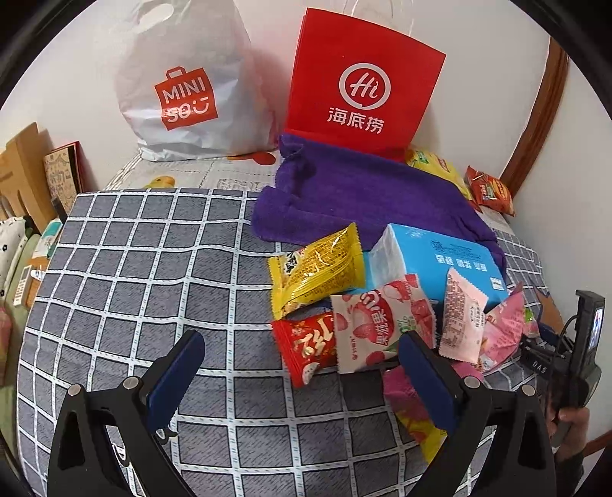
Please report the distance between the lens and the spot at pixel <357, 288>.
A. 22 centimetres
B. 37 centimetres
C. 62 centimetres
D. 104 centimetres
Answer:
A. 22 centimetres
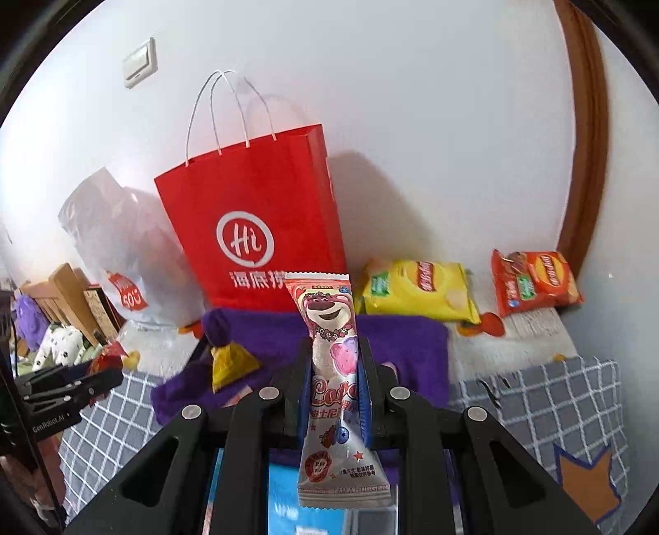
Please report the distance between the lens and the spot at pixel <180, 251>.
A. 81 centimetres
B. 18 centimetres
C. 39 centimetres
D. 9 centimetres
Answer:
C. 39 centimetres
